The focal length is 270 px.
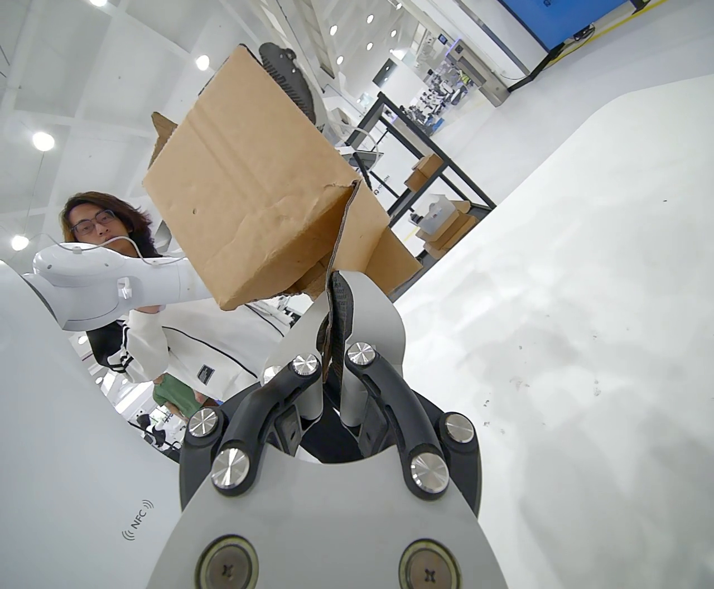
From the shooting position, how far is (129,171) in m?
3.982

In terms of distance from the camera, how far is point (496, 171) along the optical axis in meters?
2.294

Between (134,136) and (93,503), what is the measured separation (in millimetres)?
4933

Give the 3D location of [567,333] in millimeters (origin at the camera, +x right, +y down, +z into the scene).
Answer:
(209, 33, 229)

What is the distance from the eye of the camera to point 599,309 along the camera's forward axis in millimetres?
215

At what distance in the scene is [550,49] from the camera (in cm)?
279.1

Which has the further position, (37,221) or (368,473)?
(37,221)

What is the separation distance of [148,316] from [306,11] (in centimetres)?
569.0

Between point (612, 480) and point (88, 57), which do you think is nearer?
point (612, 480)

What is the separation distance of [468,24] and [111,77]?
428.8 cm

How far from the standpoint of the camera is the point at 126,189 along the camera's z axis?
13.637 feet

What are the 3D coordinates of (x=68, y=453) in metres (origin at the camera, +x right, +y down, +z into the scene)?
(-0.246, 0.145, 0.245)

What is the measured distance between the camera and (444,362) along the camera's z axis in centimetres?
35.0

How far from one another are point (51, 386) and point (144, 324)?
1.509 feet

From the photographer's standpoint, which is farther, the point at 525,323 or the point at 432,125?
the point at 432,125

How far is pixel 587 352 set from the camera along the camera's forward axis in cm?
20.4

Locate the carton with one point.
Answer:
(251, 190)

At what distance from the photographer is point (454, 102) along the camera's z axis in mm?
4180
